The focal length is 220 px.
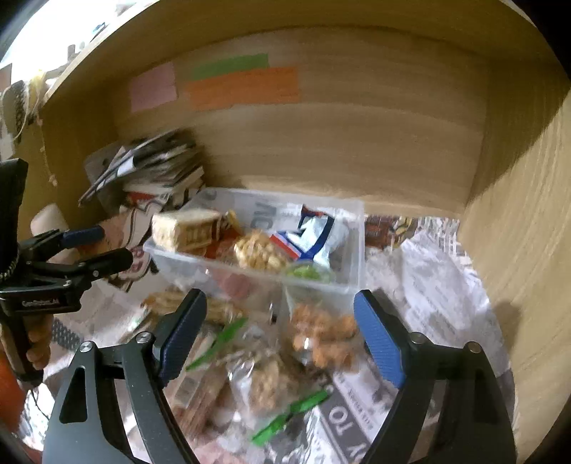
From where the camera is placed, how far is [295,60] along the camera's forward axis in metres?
0.25

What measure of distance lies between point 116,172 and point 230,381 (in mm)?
336

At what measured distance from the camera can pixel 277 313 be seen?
0.731 feet

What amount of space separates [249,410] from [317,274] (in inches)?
6.01

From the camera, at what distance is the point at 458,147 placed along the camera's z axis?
245 millimetres

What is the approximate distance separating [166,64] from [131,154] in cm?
20.1

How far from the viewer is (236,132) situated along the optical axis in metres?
0.35

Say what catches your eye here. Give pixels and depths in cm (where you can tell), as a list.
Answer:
- clear plastic bin (350, 250)
- green jelly cup (309, 271): 23.3 cm
- pale cracker block (186, 230): 22.5 cm

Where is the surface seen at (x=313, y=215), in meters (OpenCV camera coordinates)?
(0.044, -0.027, 0.282)

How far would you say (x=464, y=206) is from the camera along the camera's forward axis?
295mm

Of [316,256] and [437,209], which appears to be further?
[437,209]

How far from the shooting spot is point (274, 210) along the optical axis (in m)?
0.41

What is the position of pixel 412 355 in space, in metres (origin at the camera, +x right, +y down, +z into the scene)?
(0.045, 0.041, 0.057)

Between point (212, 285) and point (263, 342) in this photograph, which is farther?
point (212, 285)

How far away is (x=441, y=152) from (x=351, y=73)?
0.610 ft

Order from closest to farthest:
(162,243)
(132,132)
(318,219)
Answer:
1. (162,243)
2. (318,219)
3. (132,132)

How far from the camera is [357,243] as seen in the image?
0.750 ft

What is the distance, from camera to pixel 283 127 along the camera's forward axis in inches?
12.80
